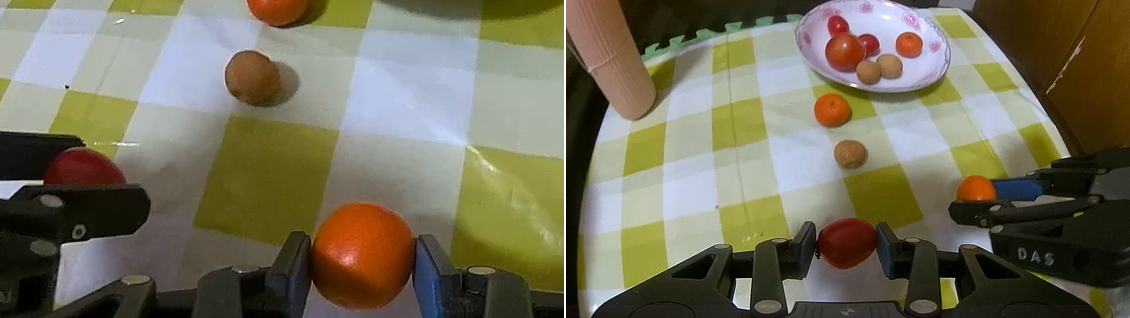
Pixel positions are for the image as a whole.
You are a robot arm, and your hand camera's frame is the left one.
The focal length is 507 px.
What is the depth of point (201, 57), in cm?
26.2
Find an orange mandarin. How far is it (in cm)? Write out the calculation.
Pixel: (364, 256)
Edges: (363, 202), (363, 310)
Span in pixels = 310 - 202 = 108 px
True span ≈ 3.0 cm
Depth = focal length * true span / span in pixels = 507 * 3.0 / 108 = 14.1 cm
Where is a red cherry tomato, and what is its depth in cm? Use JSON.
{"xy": [81, 165], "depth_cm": 16.7}
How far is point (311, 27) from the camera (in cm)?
25.9
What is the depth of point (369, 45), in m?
0.248
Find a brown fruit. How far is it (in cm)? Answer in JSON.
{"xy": [251, 76], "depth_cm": 22.7}
